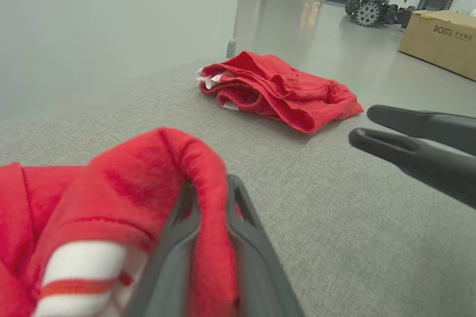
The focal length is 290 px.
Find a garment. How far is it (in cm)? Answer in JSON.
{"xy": [258, 85], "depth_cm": 30.3}
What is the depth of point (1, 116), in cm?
59.4
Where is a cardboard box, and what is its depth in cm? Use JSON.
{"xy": [469, 45], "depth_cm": 192.0}
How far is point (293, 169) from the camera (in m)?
0.265
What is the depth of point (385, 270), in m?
0.194
